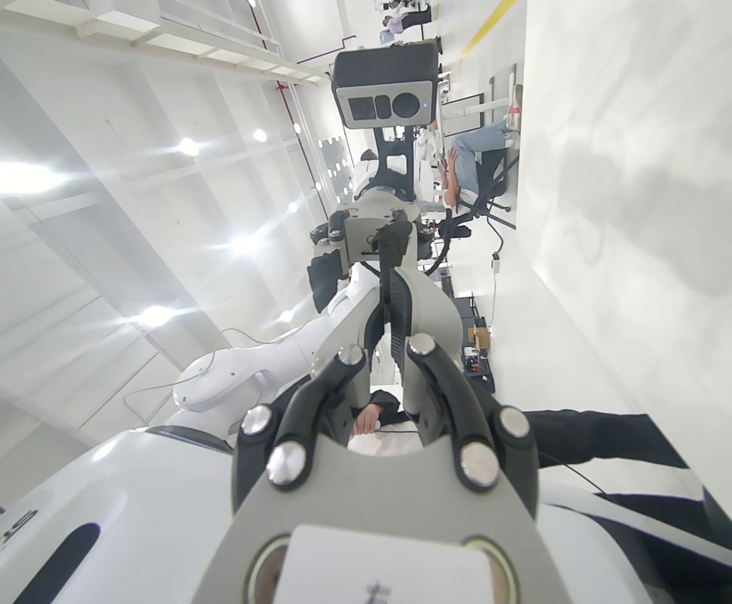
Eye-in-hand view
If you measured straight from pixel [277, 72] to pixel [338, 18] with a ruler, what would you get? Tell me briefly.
The vector from pixel [277, 72] to pixel [338, 18] has a length of 175 cm.

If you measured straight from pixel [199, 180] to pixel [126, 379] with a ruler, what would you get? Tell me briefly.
The vector from pixel [199, 180] to pixel [126, 379] has a length of 336 cm.

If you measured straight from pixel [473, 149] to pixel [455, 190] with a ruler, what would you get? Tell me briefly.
The vector from pixel [473, 149] to pixel [455, 190] has a length of 35 cm.

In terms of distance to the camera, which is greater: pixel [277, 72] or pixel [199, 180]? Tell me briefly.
For pixel [277, 72] versus pixel [199, 180], the deeper object is pixel [277, 72].

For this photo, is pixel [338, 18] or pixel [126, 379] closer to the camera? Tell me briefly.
From the camera's viewpoint, the closer of pixel [338, 18] and pixel [126, 379] is pixel [126, 379].

